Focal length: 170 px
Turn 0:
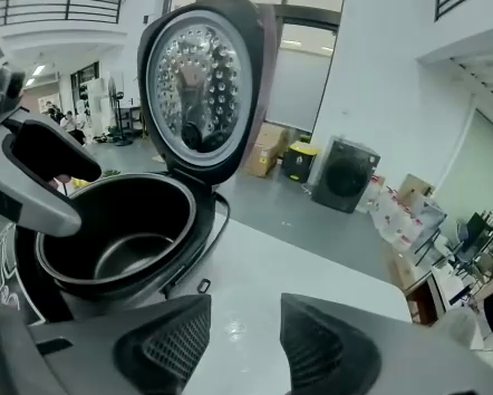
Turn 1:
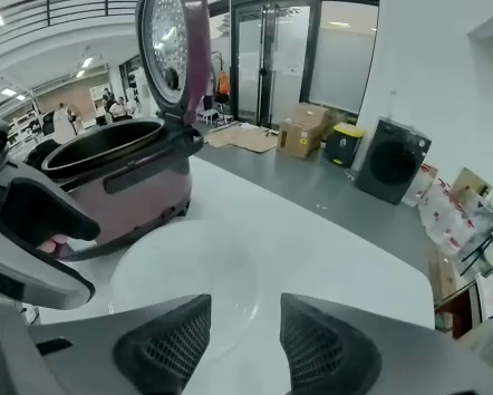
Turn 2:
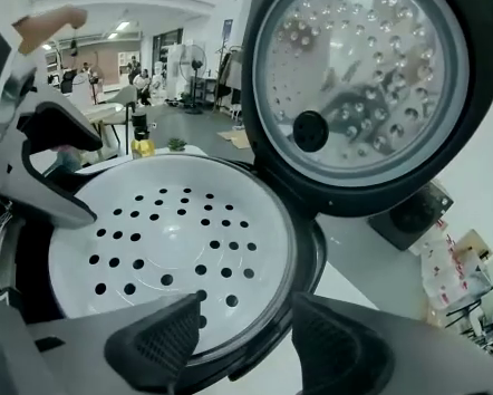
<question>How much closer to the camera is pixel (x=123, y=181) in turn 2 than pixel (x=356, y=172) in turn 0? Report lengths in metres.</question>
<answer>1.67 m</answer>
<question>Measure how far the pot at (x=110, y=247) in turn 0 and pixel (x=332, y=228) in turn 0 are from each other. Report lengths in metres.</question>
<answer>2.01 m</answer>
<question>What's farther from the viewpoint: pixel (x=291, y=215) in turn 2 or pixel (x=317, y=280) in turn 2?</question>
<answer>pixel (x=291, y=215) in turn 2</answer>
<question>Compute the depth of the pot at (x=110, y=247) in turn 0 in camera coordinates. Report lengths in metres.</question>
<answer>0.28 m</answer>
